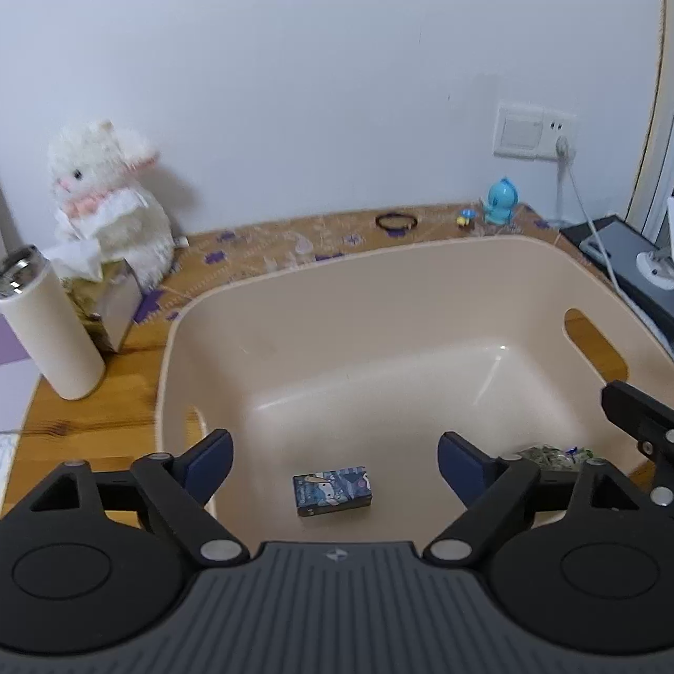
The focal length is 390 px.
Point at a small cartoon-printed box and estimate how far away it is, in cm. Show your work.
Location: (343, 489)
Edges: (295, 496), (369, 484)
Size in the image = √((369 - 295)² + (496 - 484)²) = 75 px
Real size ≈ 4.8 cm
Distance = focal length × real size / size in the image = 390 × 4.8 / 75 = 25.0 cm
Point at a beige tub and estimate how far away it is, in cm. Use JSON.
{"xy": [352, 361], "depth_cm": 32.2}
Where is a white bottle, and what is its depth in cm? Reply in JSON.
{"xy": [31, 299], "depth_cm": 24.8}
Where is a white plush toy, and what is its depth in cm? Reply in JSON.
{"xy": [95, 164], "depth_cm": 34.8}
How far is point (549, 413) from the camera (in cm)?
29.3
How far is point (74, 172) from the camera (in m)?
0.342
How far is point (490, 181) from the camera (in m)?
0.568
